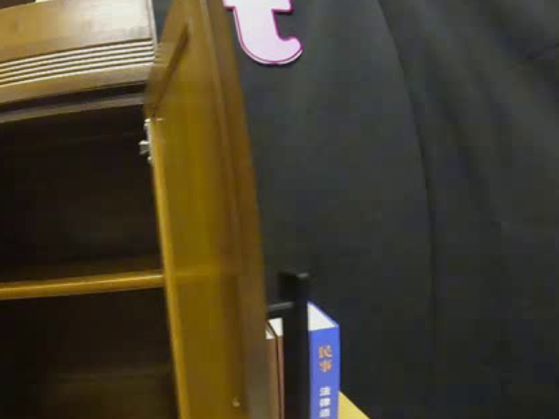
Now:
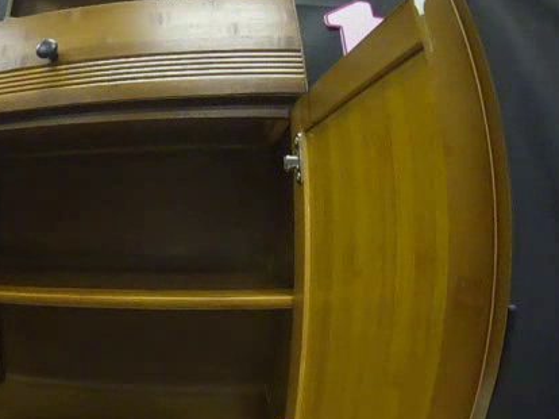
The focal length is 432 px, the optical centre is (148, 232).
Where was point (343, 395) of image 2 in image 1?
[200, 370]
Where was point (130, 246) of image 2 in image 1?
[36, 241]
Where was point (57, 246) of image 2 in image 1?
out of view
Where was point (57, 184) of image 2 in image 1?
out of view
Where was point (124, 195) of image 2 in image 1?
[26, 192]
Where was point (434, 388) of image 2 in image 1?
[233, 359]
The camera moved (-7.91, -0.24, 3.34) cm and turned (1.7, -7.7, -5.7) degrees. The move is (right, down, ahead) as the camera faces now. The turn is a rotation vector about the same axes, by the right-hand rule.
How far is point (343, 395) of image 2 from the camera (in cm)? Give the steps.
Same point in image 1: (200, 370)
Lens distortion: too large to triangulate
Depth by eye ≈ 29.5 cm
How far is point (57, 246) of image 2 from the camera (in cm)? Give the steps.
Same point in image 1: out of view, so can't triangulate
Depth by eye ≈ 89.3 cm
